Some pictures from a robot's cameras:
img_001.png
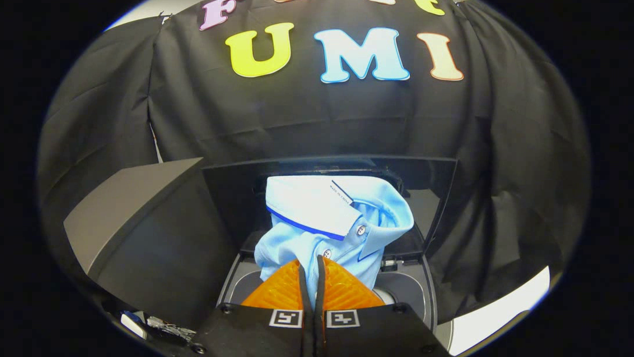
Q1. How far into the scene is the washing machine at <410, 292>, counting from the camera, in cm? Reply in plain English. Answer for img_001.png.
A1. Its depth is about 24.6 cm.

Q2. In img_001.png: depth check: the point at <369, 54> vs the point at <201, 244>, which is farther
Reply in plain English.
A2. The point at <369, 54>, I'd say.

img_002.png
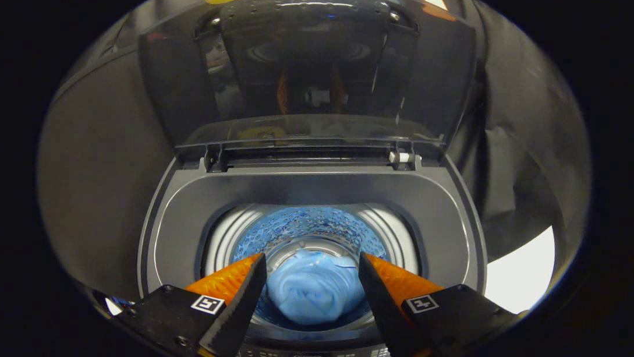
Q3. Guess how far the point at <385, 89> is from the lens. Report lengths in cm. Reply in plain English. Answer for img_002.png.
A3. Roughly 16.1 cm from the viewpoint.

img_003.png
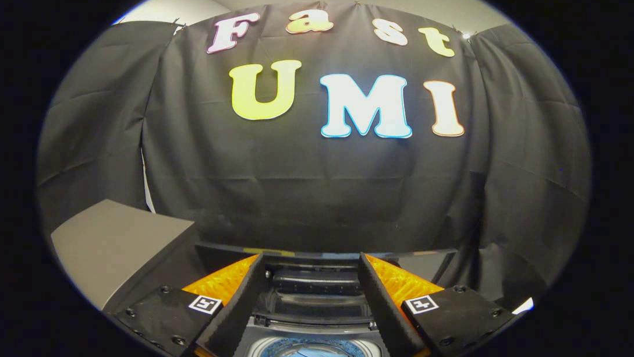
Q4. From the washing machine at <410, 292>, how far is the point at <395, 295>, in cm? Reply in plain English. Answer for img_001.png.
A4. About 4.0 cm.

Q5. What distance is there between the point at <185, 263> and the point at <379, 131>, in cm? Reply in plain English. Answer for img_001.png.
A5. Around 77.5 cm.

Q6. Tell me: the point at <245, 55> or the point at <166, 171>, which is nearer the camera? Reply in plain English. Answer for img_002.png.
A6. The point at <245, 55> is in front.

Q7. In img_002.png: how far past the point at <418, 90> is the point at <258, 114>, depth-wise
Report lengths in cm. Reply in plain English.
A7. Depth difference is 4.0 cm.

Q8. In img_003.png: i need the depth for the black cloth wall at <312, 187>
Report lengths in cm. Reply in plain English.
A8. Roughly 76.7 cm.

